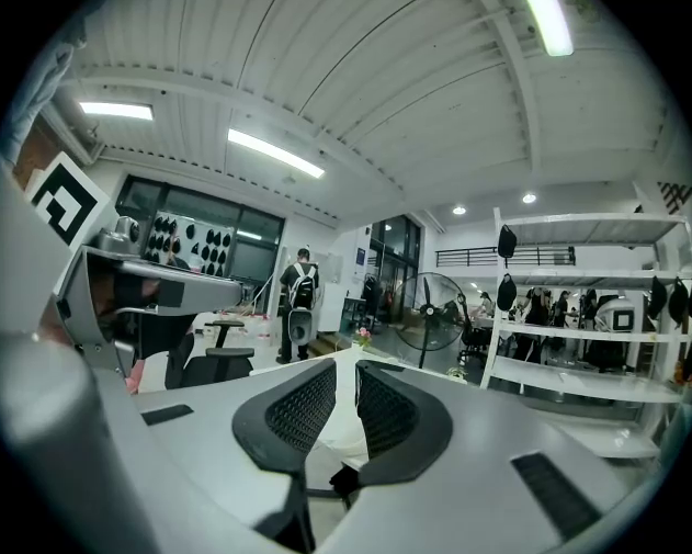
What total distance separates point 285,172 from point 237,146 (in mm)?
864

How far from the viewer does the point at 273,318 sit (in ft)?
9.34

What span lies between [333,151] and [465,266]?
7.04m

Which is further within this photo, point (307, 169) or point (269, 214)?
point (269, 214)

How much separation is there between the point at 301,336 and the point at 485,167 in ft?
10.88

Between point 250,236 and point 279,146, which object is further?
point 250,236

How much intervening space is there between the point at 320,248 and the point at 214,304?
376.4cm

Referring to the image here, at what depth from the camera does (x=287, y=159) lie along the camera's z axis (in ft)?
5.42

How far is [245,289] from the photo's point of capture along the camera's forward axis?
10.072ft

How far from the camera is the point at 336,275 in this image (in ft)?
12.00

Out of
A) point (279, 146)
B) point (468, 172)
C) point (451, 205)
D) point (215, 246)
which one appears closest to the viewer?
point (279, 146)

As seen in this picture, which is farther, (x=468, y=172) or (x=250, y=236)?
(x=250, y=236)

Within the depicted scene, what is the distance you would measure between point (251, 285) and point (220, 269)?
0.70 m

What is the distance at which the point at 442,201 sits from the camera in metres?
2.07

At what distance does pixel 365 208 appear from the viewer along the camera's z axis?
3297mm

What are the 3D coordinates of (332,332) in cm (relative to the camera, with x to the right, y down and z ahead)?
(-29.2, 123.8, 354.5)

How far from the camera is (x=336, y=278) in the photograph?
3655 millimetres

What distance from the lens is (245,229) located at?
310.0cm

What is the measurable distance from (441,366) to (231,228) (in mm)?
4412

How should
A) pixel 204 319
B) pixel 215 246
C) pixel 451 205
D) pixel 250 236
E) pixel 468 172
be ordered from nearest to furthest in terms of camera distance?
pixel 468 172, pixel 204 319, pixel 215 246, pixel 250 236, pixel 451 205

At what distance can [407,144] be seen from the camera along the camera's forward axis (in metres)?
1.59

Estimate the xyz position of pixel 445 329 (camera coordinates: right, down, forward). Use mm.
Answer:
(981, 515, 1441)

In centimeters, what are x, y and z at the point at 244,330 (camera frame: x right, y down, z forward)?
(-174.8, 91.5, 250.4)
